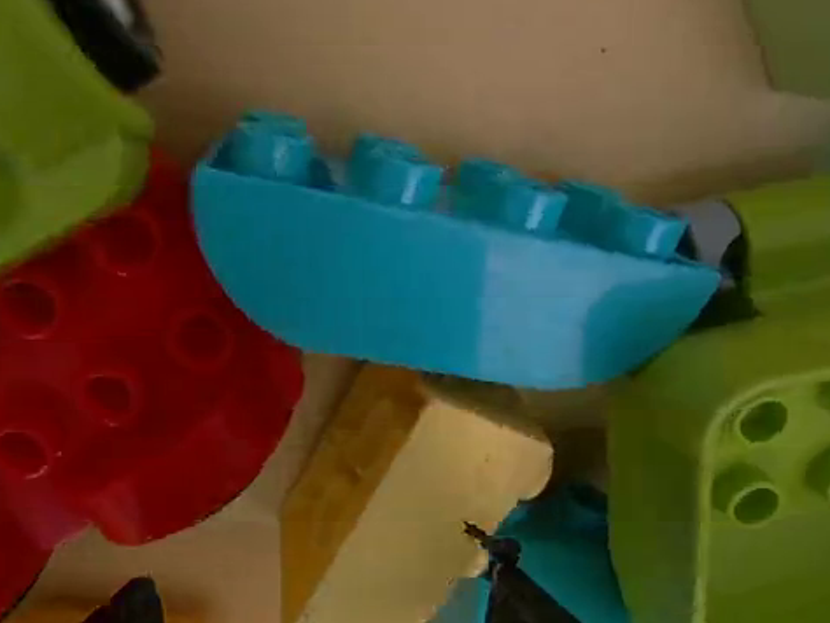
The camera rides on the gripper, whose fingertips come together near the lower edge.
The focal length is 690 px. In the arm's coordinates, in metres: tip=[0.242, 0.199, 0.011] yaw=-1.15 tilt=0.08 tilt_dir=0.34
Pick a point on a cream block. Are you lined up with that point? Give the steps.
Cream block: at (421, 503)
Where the gripper would land: (324, 578)
Offset right in the picture ~ 0.013 m
Offset up in the picture ~ 0.013 m
Picture right, in the arm's axes = (cos(yaw), sin(yaw)) = (cos(-1.15), sin(-1.15)) = (0.408, -0.913)
Picture up, in the arm's axes = (-sin(yaw), cos(yaw)) = (0.913, 0.408)
Move = offset right * picture right + offset up * picture up = 0.013 * (0.408, -0.913) + 0.013 * (0.913, 0.408) = (0.017, -0.007) m
Target = tip + move = (0.242, 0.199) + (0.017, -0.007) = (0.259, 0.192) m
Distance to move = sqrt(0.017**2 + (-0.007)**2) = 0.018 m
Lined up (within 0.02 m)? 0.018 < 0.02, so yes
